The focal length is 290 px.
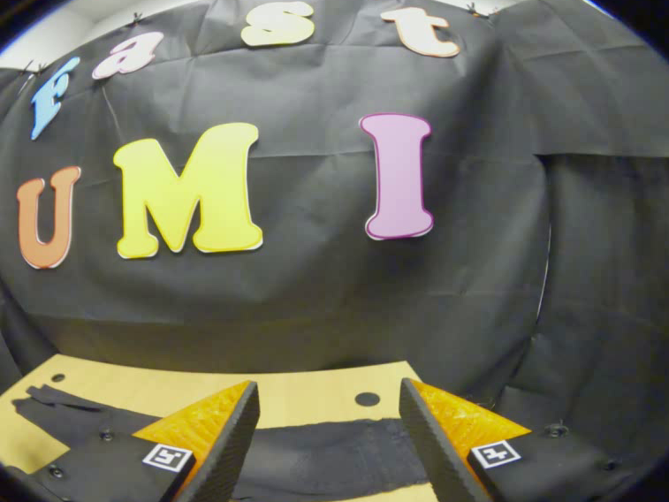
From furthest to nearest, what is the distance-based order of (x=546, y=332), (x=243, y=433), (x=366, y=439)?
(x=546, y=332) → (x=366, y=439) → (x=243, y=433)

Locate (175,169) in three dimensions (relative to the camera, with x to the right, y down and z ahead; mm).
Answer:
(-315, -192, 482)

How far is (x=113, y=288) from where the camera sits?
48.9cm

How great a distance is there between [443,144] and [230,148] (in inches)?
17.68

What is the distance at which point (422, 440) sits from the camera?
87mm

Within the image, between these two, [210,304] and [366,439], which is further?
[210,304]

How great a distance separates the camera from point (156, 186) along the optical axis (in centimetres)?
47.8

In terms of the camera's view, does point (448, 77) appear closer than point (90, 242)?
No

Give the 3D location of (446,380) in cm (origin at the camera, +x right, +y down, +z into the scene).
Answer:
(30.5, 38.7, 64.1)

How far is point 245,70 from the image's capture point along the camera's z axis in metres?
0.487

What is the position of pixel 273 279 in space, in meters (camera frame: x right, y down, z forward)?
(-0.119, 0.063, 0.539)

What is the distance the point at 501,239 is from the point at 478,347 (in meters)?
0.322

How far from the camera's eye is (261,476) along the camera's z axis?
0.279 metres

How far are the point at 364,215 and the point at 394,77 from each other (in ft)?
1.281

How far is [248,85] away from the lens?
0.493 m

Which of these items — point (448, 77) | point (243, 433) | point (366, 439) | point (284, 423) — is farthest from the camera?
point (448, 77)

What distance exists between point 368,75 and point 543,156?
0.515 m

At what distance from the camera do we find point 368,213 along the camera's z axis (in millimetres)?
552

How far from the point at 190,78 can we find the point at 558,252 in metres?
1.018

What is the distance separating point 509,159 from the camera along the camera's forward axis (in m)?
0.581

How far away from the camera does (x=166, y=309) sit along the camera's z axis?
1.701 feet

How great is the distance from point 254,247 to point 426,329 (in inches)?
17.64

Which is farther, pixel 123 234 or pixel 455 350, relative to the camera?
pixel 455 350
